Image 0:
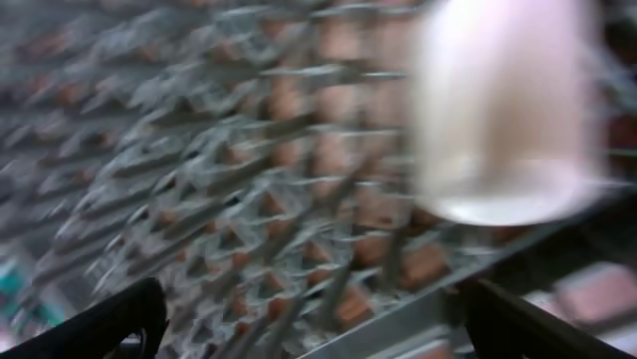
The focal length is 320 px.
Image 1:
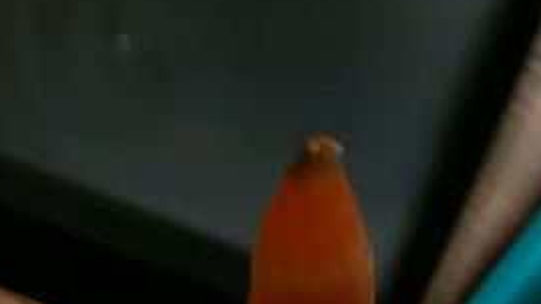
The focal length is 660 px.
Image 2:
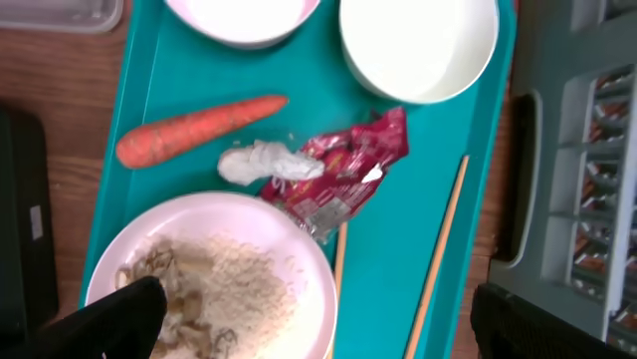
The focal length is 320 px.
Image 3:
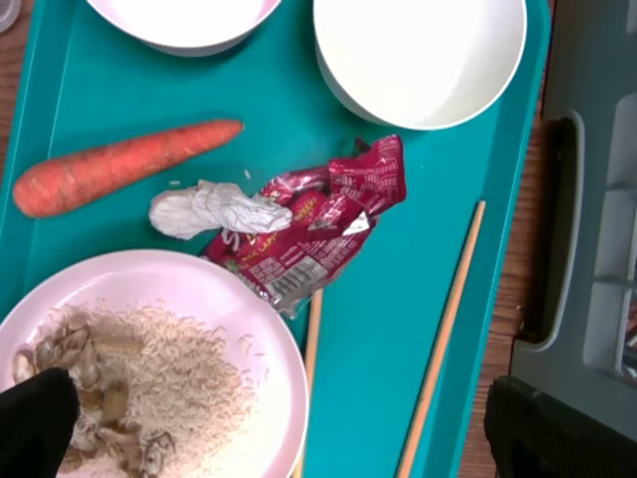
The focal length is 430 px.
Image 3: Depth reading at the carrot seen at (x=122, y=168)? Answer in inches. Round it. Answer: 9 inches
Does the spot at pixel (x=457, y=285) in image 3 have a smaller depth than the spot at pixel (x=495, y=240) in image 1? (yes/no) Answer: no
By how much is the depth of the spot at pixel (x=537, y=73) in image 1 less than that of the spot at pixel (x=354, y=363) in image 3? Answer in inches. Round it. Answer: 3 inches
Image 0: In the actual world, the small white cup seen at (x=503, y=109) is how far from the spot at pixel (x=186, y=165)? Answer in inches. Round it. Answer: 10 inches
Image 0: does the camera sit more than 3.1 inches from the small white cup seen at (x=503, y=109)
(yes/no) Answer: yes
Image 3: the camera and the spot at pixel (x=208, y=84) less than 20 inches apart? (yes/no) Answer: yes
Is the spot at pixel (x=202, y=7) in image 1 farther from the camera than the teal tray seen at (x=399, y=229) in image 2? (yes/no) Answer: no
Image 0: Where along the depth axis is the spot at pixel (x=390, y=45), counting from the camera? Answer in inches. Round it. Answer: 8 inches
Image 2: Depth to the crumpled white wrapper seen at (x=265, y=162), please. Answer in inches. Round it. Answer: 9 inches
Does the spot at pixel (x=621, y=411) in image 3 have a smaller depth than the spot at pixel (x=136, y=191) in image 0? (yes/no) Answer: yes
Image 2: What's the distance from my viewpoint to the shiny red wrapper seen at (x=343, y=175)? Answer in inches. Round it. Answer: 10 inches
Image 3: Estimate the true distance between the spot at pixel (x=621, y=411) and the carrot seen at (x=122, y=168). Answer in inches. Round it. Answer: 12 inches
